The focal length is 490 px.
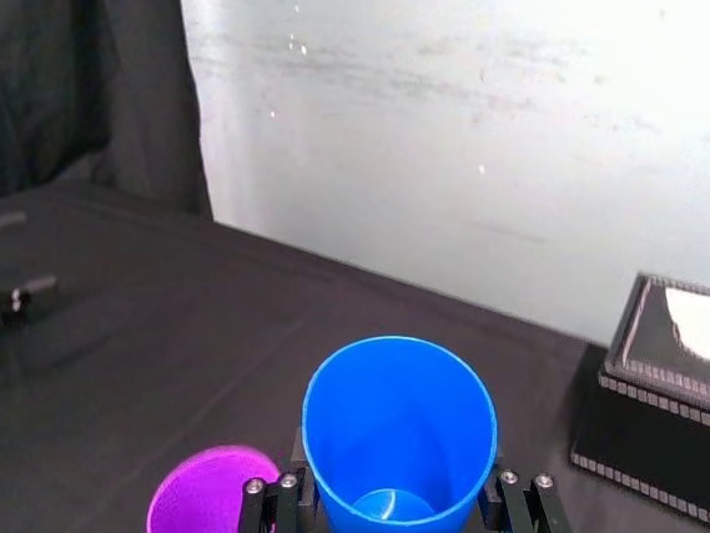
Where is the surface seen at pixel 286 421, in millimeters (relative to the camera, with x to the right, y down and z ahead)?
(-54, 121, 380)

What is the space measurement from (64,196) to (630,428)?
808 mm

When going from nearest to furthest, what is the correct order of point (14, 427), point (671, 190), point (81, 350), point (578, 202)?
point (14, 427)
point (81, 350)
point (671, 190)
point (578, 202)

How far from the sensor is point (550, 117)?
2.059 ft

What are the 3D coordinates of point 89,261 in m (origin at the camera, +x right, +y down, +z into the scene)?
(-0.322, -0.006, 0.597)

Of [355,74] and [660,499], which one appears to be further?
[355,74]

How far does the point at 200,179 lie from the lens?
33.96 inches

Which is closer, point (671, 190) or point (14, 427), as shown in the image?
point (14, 427)

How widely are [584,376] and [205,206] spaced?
69.1cm

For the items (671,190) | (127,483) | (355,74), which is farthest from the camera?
(355,74)

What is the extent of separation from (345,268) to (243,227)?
1.914ft

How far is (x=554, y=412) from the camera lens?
0.378m

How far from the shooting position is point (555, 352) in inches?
17.17

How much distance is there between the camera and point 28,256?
0.609 metres

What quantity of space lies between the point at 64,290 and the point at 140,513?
1.055ft

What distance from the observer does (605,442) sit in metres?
0.307

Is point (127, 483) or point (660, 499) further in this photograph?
point (127, 483)

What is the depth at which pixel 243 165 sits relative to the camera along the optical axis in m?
1.000

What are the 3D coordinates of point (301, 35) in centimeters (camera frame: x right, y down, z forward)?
(-8.5, -36.5, 79.0)

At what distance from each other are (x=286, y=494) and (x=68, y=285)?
50.7 cm

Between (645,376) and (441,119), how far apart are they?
1.703 feet

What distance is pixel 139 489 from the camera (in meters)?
0.330

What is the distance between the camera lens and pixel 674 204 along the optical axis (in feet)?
1.923
